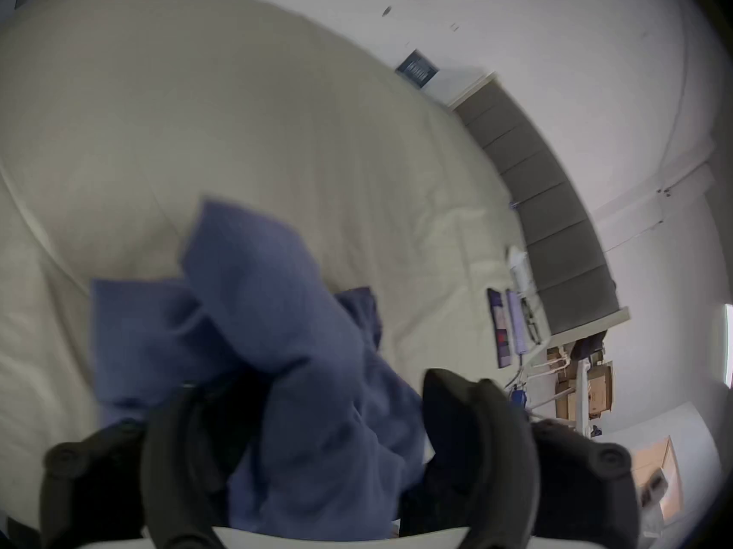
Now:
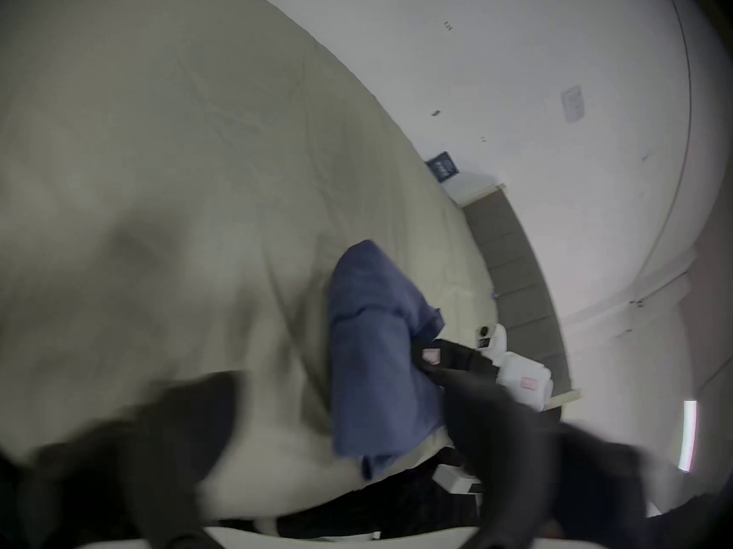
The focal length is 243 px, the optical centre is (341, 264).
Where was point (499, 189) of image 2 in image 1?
[491, 80]
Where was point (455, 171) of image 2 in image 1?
[434, 70]
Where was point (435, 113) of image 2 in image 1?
[387, 11]
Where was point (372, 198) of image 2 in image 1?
[262, 135]
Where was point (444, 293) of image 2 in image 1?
[437, 224]
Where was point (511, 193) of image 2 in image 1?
[506, 83]
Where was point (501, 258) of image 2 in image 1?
[513, 159]
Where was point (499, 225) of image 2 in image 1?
[502, 121]
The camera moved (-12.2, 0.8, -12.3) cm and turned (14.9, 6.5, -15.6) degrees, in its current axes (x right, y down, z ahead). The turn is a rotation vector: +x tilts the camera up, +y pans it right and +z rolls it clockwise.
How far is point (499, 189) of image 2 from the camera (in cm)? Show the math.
Match in image 1: (491, 80)
Lens distortion: too large to triangulate
Estimated depth ≈ 119.0 cm
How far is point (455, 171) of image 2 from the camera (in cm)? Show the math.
Match in image 1: (434, 70)
Lens distortion: too large to triangulate
Estimated depth ≈ 123.0 cm
